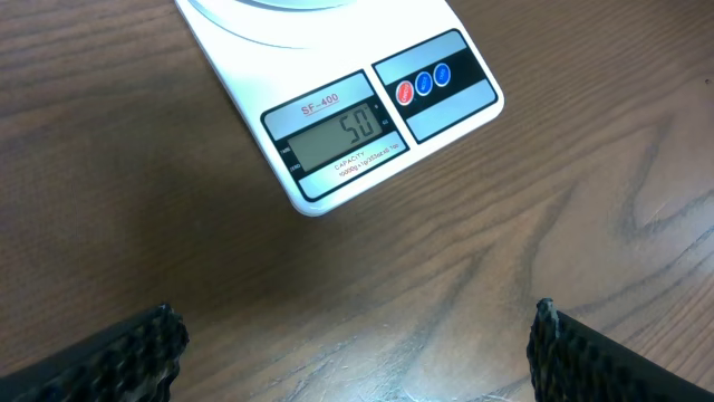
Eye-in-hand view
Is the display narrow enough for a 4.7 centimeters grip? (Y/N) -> Y.
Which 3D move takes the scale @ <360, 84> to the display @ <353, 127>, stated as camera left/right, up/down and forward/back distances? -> 0.4 centimeters left, 2.6 centimeters down and 0.6 centimeters back.
